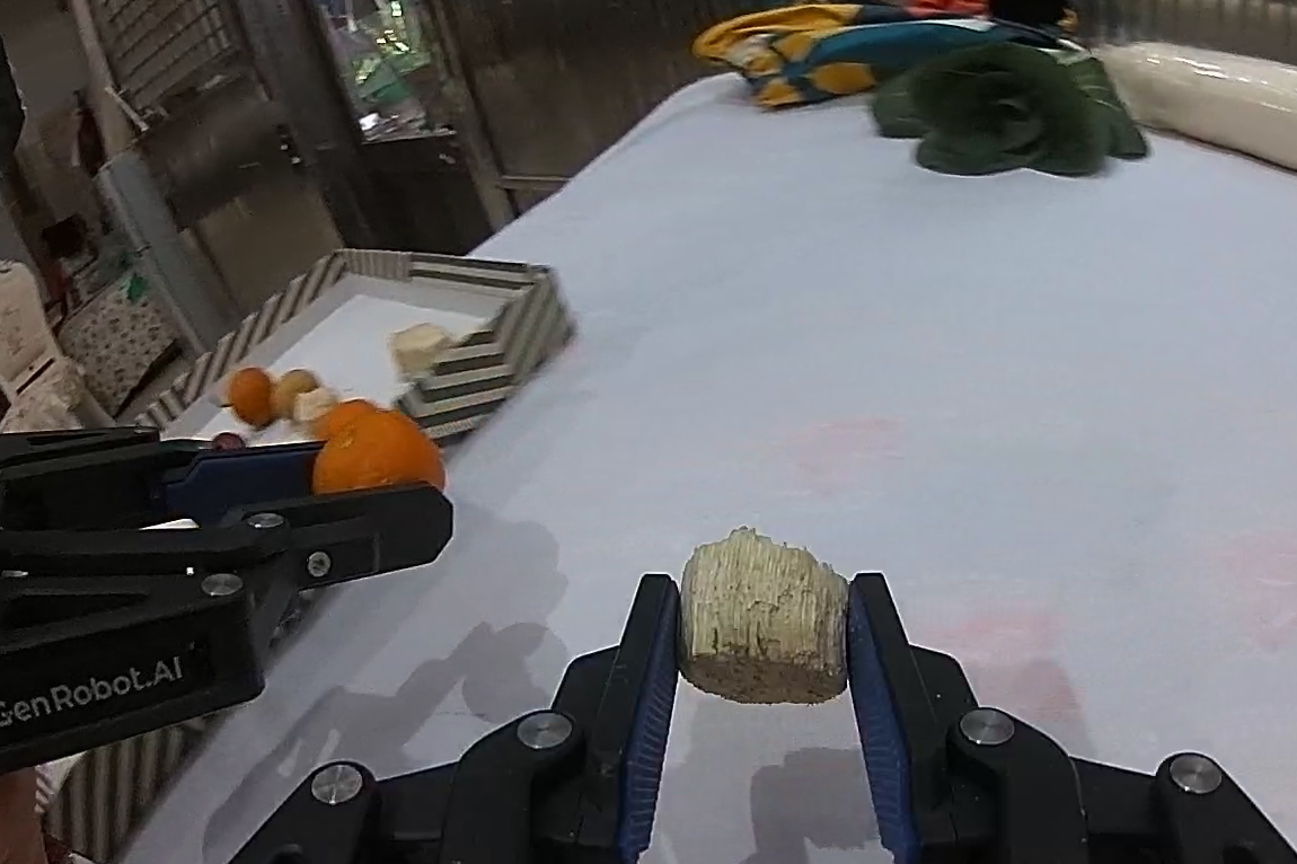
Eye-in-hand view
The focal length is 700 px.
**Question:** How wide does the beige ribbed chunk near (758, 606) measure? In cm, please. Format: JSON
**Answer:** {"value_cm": 2.7}

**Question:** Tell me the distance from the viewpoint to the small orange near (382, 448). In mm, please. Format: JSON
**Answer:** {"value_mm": 143}

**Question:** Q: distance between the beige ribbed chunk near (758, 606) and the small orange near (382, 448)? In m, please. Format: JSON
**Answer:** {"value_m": 0.095}

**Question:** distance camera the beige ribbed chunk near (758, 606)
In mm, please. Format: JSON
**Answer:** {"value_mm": 108}

